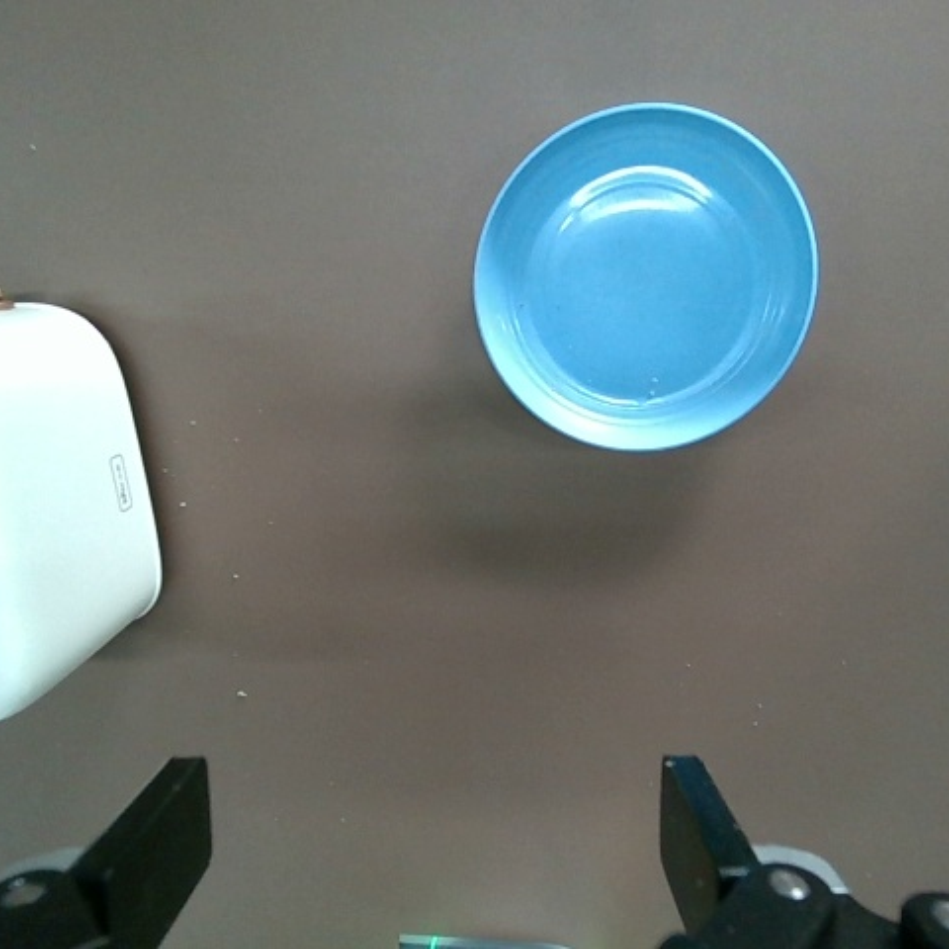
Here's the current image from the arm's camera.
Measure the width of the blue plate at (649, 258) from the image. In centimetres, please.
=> It measures about 19.7 cm.
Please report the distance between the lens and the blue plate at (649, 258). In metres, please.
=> I'd estimate 0.462 m.
